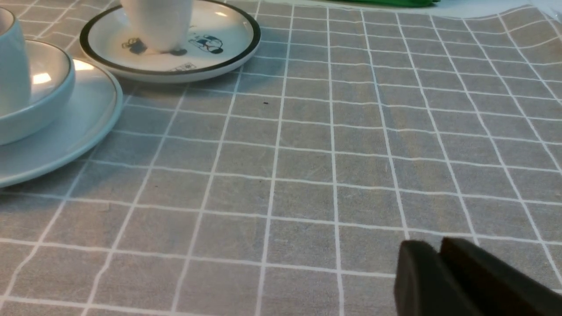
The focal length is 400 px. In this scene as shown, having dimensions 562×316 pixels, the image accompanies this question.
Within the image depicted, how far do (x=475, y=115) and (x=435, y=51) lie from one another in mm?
132

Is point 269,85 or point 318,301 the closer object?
point 318,301

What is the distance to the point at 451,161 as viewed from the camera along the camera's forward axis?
347 millimetres

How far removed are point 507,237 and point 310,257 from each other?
0.146 meters

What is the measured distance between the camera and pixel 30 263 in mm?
248

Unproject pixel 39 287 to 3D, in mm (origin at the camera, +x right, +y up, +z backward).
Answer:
(-148, -73, -237)

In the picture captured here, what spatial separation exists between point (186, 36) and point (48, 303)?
31.6cm

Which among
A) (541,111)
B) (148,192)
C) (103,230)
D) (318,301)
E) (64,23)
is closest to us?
(318,301)

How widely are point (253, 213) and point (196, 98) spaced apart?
6.16 inches

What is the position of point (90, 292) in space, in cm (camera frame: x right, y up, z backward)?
(-11.8, -7.5, -23.7)

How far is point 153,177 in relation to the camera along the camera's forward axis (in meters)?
0.309

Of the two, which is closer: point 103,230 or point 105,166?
point 103,230

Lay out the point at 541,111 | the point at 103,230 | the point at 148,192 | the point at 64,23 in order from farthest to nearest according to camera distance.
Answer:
the point at 64,23, the point at 541,111, the point at 148,192, the point at 103,230

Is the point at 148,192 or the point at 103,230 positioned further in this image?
the point at 148,192

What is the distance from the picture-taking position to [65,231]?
0.878 ft

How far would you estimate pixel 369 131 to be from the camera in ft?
1.215

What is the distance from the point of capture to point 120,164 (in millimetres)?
316

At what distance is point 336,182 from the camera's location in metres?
0.319

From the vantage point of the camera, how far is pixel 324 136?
361 millimetres

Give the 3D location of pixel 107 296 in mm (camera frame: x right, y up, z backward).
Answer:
(-107, -77, -236)

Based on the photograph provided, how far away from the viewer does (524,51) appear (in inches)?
20.24

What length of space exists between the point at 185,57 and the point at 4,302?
0.290m

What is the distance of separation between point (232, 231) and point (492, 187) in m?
0.214
